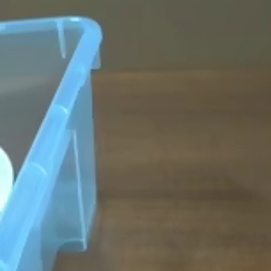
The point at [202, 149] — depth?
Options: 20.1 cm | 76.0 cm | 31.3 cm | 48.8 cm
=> 48.8 cm
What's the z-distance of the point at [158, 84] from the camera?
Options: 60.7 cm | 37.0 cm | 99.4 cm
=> 60.7 cm
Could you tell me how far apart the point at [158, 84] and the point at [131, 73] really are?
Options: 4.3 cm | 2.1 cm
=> 4.3 cm
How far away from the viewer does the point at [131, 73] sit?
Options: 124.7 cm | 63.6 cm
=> 63.6 cm
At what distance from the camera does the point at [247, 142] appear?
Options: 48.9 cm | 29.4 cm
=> 48.9 cm
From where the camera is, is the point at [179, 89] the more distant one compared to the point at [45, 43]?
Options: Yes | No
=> Yes
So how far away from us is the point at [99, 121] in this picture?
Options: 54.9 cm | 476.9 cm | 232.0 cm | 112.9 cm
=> 54.9 cm
